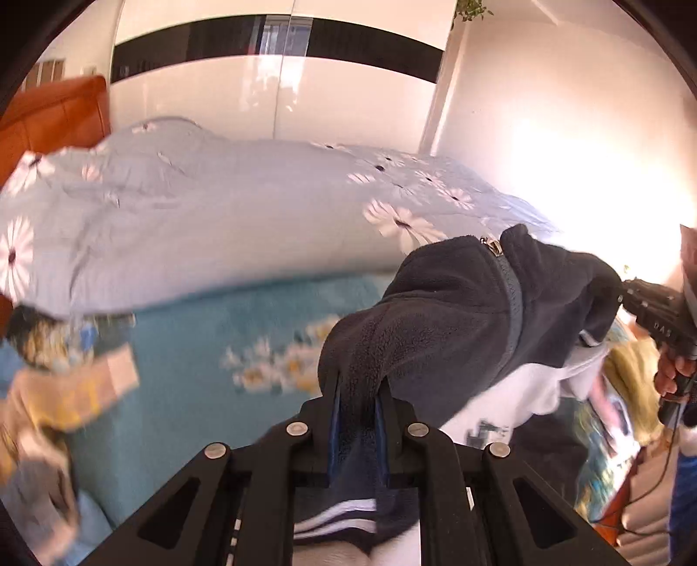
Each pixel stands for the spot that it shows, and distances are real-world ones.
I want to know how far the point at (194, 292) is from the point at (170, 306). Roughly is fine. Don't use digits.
five centimetres
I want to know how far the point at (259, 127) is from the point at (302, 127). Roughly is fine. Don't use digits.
twenty-six centimetres
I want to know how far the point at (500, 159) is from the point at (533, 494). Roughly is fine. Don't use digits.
two hundred ninety-three centimetres
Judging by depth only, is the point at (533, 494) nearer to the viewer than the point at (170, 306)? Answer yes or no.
yes
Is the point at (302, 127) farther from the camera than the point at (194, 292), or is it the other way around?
the point at (302, 127)
